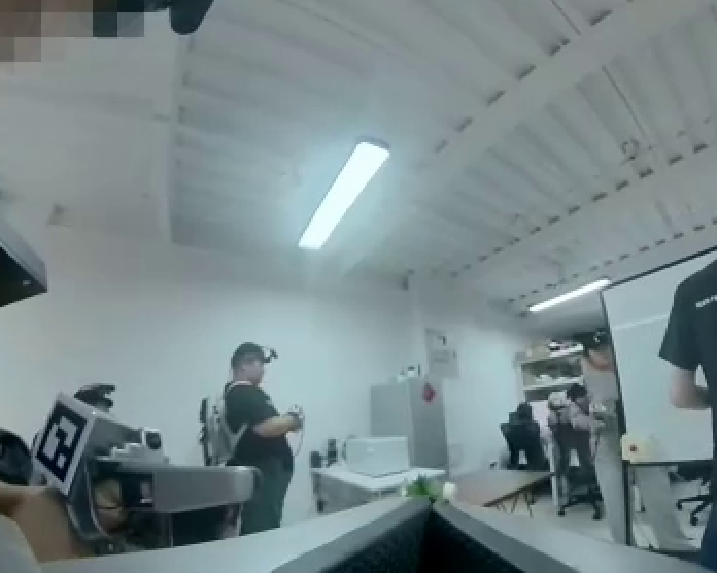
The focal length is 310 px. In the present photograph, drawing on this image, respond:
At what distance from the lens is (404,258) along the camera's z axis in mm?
4694

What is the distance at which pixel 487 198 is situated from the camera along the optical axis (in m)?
3.33

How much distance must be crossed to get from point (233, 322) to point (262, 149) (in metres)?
1.94

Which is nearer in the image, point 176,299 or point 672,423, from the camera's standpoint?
point 672,423

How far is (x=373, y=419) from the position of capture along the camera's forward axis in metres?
3.77

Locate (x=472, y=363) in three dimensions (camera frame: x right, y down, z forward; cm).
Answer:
(192.2, 130.5, 491.7)

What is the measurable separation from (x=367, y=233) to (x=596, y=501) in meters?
4.43

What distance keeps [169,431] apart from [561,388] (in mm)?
5969

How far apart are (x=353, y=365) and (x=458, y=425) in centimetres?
192.0

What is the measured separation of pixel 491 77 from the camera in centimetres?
201.9

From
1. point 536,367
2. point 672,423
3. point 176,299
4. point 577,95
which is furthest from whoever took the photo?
point 536,367

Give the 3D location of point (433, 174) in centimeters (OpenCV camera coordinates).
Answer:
(67.7, -107.6, 284.3)

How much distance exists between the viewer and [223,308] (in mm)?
3644

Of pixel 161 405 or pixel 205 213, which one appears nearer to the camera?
pixel 161 405

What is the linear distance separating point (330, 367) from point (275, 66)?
3.22 m

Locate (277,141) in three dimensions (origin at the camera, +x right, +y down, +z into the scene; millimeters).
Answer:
(-744, -1285, 2732)

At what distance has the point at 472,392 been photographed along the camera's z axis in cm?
467.2

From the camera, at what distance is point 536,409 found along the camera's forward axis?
13.764 ft

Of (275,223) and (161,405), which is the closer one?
(161,405)

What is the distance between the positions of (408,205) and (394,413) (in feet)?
7.83

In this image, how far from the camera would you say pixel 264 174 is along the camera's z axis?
122.18 inches

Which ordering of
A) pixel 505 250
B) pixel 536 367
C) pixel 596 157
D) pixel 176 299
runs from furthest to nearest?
pixel 536 367, pixel 505 250, pixel 176 299, pixel 596 157

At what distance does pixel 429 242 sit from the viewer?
4255mm
